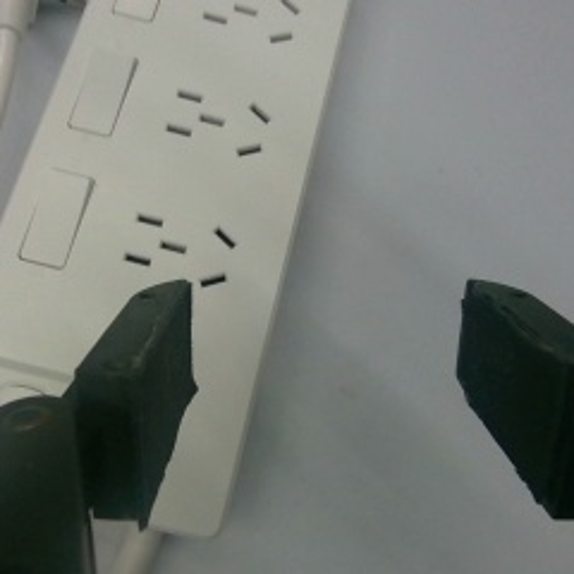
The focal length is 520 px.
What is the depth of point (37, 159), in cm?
15.8
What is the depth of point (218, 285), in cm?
15.6
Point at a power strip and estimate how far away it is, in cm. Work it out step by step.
Location: (159, 192)
Edge pixels: (9, 207), (283, 273)
Apparent size = √((283 − 9)² + (273 − 207)²) = 282 px
True size ≈ 8.4 cm
Distance from the camera = focal length × true size / apparent size = 520 × 8.4 / 282 = 15.5 cm
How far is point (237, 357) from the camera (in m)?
0.15
